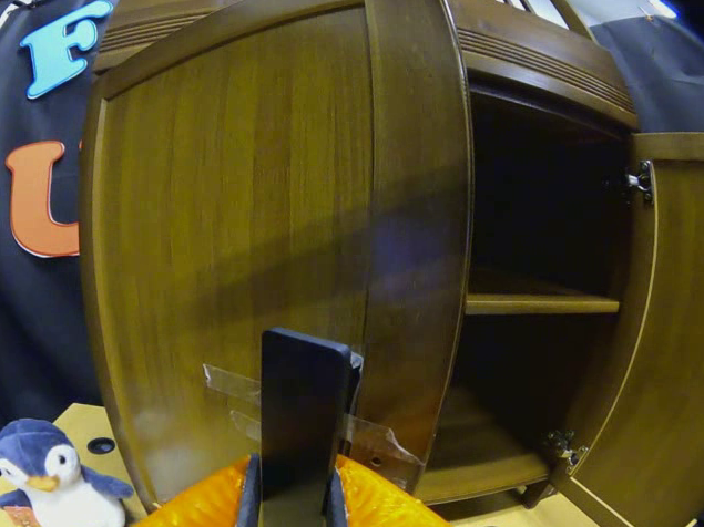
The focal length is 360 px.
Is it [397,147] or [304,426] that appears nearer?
[304,426]

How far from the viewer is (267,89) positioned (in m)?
0.147

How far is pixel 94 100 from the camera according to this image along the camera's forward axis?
19.6 cm

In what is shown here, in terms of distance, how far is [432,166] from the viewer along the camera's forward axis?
0.406ft

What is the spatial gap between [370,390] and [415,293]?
5.3cm

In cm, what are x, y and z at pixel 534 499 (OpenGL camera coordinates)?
(30.3, -38.8, -37.1)

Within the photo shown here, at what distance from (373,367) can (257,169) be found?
0.113 metres

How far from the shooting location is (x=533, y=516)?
1.170 ft

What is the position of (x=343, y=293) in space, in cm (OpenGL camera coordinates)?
(-0.4, -1.4, -14.6)

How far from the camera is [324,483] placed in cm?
9.8

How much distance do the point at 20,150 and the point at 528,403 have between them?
1103mm

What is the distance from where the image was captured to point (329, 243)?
0.478 feet

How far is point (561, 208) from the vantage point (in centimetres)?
42.8

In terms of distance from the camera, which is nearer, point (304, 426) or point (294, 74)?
point (304, 426)

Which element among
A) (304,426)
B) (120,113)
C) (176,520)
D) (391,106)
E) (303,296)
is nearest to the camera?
(176,520)

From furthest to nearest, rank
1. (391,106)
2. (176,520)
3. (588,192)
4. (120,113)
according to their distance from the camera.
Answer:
(588,192) > (120,113) > (391,106) > (176,520)

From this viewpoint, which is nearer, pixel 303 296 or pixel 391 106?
pixel 391 106

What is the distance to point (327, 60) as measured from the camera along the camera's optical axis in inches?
5.27

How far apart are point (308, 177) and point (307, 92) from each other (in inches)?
1.80

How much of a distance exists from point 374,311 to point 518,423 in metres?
0.529

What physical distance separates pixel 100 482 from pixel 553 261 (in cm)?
66.4

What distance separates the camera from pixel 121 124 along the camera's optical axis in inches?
7.61

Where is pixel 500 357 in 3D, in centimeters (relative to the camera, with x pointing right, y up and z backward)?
(27.7, -18.4, -58.8)
